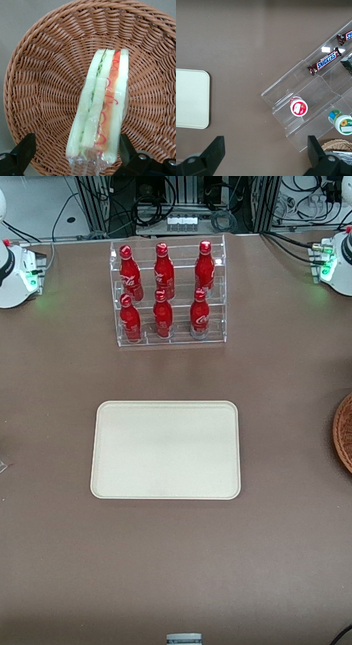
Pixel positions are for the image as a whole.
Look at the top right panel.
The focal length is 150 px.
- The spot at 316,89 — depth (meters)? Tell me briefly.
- The distance from the camera to the spot at 316,89 is 0.580 meters.
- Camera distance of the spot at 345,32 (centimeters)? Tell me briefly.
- The camera is separated from the spot at 345,32 by 53.7 centimeters.
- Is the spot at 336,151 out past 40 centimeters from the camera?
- Yep.
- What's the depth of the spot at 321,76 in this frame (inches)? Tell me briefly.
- Along the camera's viewing axis, the spot at 321,76 is 22.0 inches out.
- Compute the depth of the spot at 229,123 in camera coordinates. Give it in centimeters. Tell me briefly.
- Along the camera's viewing axis, the spot at 229,123 is 64.4 centimeters out.
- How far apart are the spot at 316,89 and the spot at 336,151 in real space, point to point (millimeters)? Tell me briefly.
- The 3D distance between the spot at 316,89 and the spot at 336,151 comes to 264 millimeters.
